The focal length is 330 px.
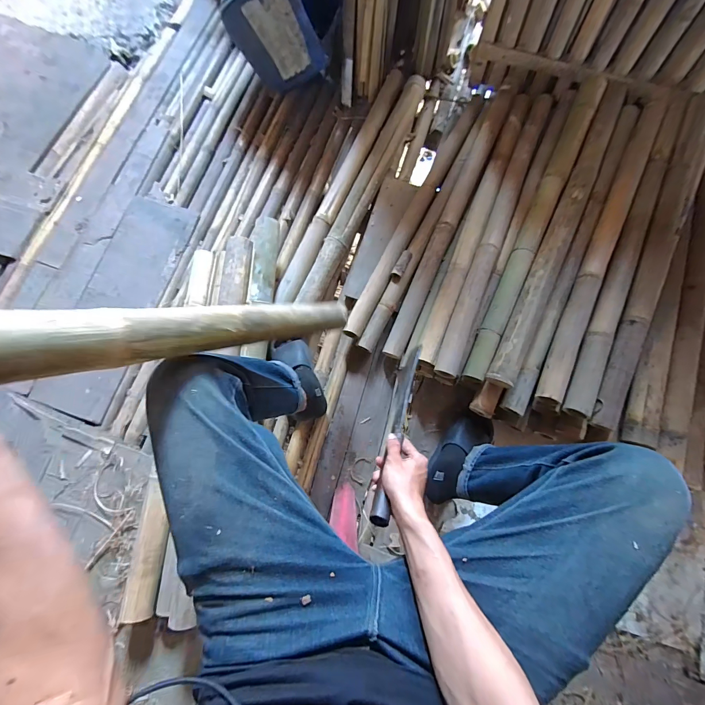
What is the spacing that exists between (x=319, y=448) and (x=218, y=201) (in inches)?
35.92

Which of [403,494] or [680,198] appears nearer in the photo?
[403,494]

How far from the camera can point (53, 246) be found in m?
1.102

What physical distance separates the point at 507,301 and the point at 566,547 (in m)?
0.635

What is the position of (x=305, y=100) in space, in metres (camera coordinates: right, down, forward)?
(-0.175, -0.940, 1.240)

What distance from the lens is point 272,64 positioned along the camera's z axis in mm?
1123

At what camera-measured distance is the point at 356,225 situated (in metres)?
1.086

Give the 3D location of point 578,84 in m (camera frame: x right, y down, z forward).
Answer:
(0.717, -0.851, 1.054)

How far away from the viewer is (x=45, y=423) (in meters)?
0.987

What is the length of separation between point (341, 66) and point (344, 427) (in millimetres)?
1229

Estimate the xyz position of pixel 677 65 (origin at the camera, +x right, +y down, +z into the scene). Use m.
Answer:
(0.961, -0.848, 0.982)

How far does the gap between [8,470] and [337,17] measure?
139.8 cm

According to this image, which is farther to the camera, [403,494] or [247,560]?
[403,494]

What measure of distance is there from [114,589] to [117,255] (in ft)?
3.253

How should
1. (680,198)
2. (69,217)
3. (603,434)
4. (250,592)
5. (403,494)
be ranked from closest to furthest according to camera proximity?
1. (250,592)
2. (403,494)
3. (603,434)
4. (680,198)
5. (69,217)

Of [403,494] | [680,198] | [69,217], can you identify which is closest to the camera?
[403,494]

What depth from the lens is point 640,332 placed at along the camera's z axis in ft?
2.821

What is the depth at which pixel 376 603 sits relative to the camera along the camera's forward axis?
0.430 meters

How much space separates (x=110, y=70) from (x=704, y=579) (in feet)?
8.414

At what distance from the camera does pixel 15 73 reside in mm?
1299

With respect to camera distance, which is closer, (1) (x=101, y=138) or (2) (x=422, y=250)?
(2) (x=422, y=250)

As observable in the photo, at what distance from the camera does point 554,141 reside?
1.032 m

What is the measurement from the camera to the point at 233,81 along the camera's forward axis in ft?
4.132
